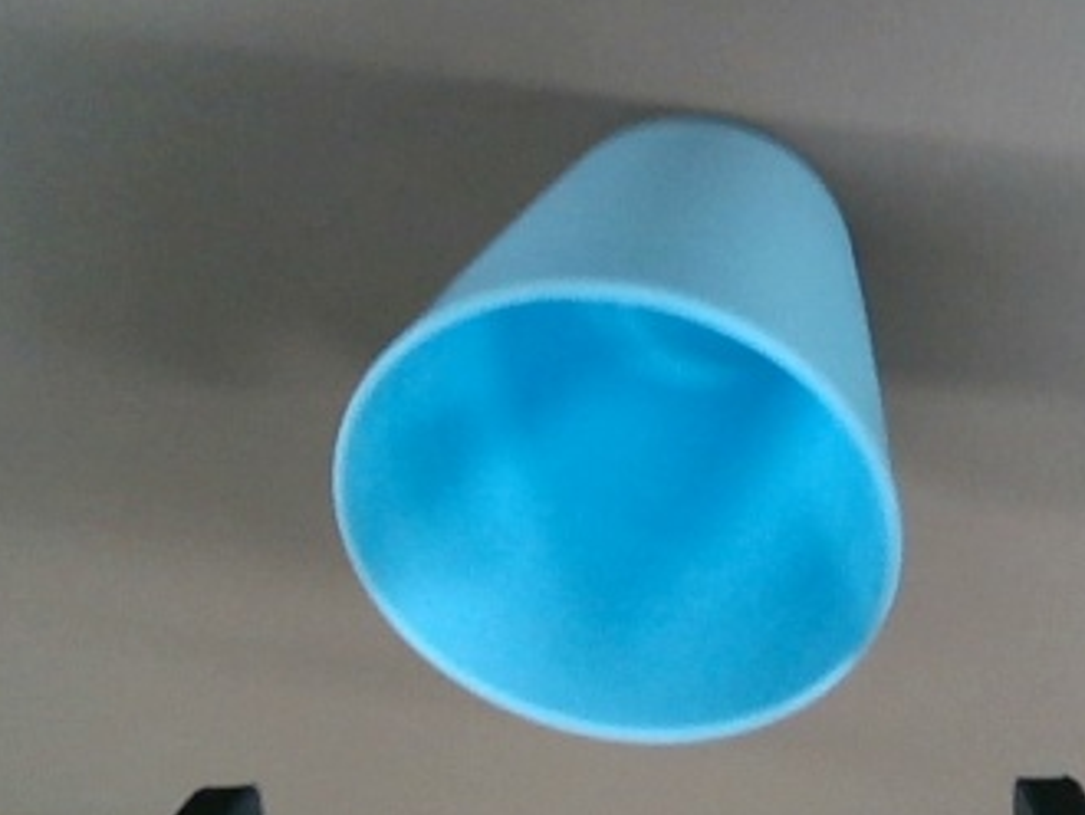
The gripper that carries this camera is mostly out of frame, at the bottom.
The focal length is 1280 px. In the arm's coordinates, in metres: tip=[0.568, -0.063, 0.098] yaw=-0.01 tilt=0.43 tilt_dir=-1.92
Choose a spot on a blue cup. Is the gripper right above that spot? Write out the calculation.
Blue cup: pixel (613, 484)
Going straight down, the gripper lands at: (701, 559)
Gap right in the image ≈ -0.018 m
Gap up in the image ≈ -0.002 m
Image right, in the arm's axes = (cos(yaw), sin(yaw)) = (cos(-0.01), sin(-0.01)) = (1.000, -0.010)
Image up, in the arm's axes = (-sin(yaw), cos(yaw)) = (0.010, 1.000)
Move = gap right × image right + gap up × image up = -0.018 × (1.000, -0.010) + (-0.002) × (0.010, 1.000) = (-0.018, -0.002) m
Target = tip + move = (0.568, -0.063) + (-0.018, -0.002) = (0.550, -0.065) m
Length of the move = √((-0.018)² + (-0.002)²) = 0.018 m
Lined up (within 0.02 m)? 0.018 < 0.02, so yes
